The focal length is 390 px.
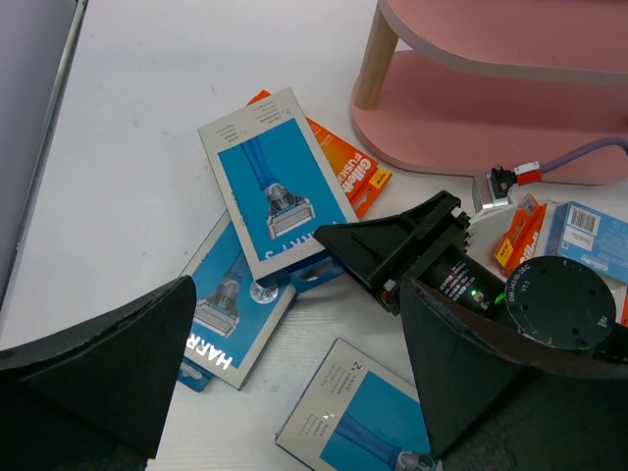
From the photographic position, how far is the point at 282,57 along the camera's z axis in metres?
0.533

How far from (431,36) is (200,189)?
0.294 metres

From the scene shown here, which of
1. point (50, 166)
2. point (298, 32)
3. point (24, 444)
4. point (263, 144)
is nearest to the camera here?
point (24, 444)

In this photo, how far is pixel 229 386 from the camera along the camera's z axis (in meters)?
0.390

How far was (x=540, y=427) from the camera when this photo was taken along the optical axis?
0.196 feet

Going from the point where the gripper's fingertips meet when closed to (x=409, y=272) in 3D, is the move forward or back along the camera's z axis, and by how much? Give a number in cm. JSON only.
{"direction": "forward", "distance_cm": 14.4}

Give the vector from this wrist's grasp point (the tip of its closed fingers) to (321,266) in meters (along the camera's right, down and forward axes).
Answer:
(0.014, 0.008, 0.220)

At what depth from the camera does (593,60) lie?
30.7cm

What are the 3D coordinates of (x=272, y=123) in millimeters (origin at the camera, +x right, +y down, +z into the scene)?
(-43, -125, 414)

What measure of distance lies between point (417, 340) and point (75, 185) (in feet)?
1.527

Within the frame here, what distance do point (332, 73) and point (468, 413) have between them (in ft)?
1.696

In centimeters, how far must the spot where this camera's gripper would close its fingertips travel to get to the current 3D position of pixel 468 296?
17.1

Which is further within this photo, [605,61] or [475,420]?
[605,61]

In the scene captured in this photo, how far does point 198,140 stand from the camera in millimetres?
483

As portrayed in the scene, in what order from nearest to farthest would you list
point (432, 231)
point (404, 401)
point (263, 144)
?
point (432, 231), point (404, 401), point (263, 144)

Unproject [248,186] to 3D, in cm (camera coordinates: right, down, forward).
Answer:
(-6.3, -5.3, 38.9)

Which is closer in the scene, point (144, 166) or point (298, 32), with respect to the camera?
point (144, 166)

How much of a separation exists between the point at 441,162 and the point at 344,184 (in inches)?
4.76

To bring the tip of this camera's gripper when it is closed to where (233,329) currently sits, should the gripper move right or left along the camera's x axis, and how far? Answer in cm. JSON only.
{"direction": "left", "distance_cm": 7.2}

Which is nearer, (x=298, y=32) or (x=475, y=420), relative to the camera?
(x=475, y=420)

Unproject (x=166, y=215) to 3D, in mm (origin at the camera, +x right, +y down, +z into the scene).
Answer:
(-169, -29, 448)

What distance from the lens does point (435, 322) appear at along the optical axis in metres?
0.109

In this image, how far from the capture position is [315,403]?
35.9 centimetres

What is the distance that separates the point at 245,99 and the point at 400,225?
29.8 centimetres

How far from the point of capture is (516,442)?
0.067 m

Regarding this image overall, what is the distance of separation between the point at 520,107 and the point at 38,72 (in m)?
0.635

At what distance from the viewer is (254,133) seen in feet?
1.349
